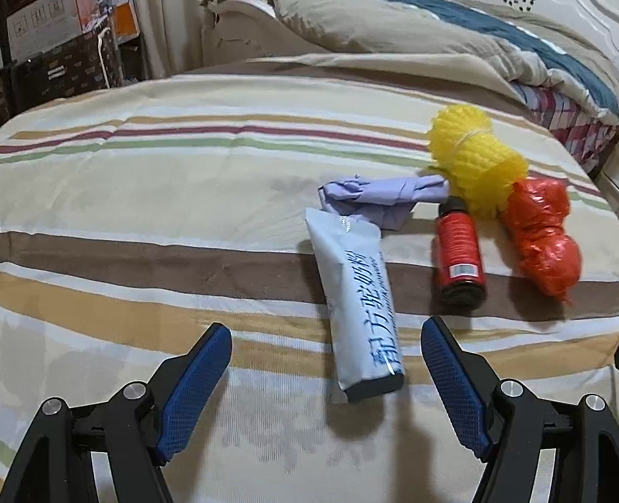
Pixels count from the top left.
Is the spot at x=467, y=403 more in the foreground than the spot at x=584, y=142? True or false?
true
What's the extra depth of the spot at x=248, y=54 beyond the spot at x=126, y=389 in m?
Around 0.889 m deeper.
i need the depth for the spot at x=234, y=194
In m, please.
0.191 m from the camera.
